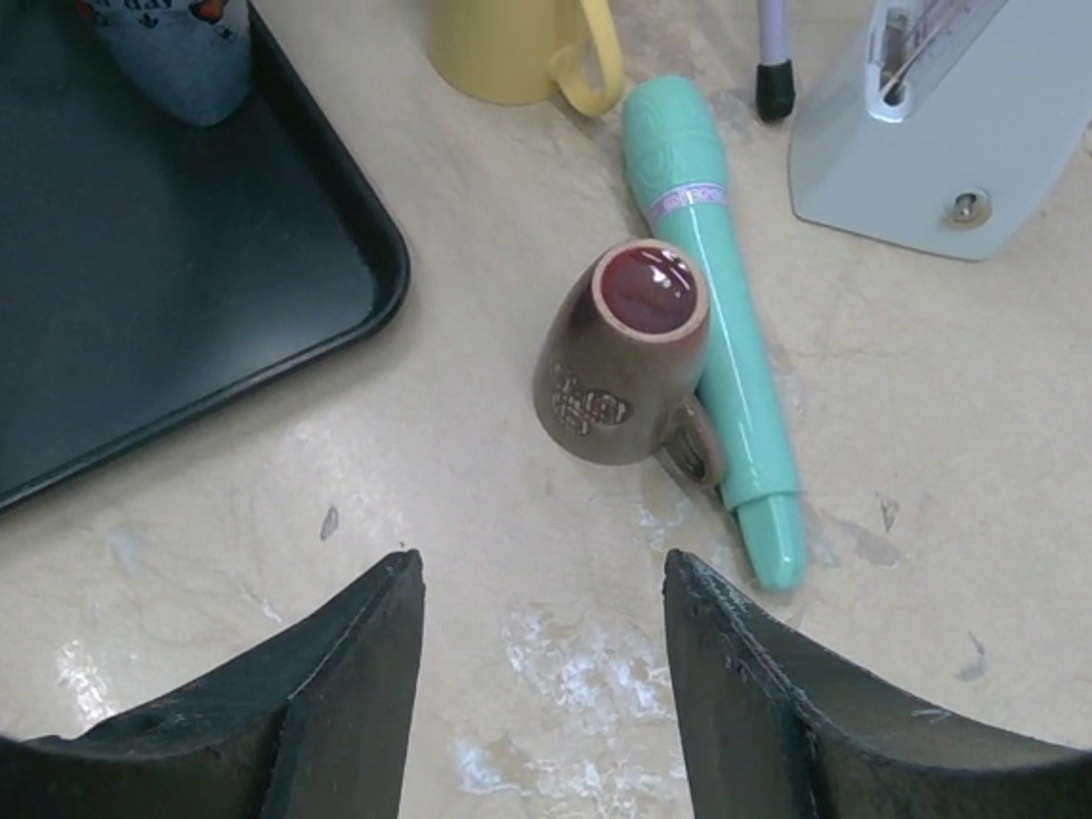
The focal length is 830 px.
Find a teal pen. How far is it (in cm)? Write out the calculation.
Position in the image: (672, 138)
Opposite edges: (651, 80), (799, 582)
Size in pixels = sqrt((799 - 651)^2 + (582 - 80)^2) = 523 px
Actual size: about 23.0 cm
Depth = focal length * actual size / size in pixels = 830 * 23.0 / 523 = 36.5 cm
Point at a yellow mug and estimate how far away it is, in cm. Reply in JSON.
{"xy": [503, 42], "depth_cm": 38.1}
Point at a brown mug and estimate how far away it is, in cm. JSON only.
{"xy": [621, 357], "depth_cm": 28.6}
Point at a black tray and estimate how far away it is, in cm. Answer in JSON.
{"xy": [37, 266], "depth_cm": 35.5}
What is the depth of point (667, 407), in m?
0.31
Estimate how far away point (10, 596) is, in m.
0.31
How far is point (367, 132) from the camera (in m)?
0.40
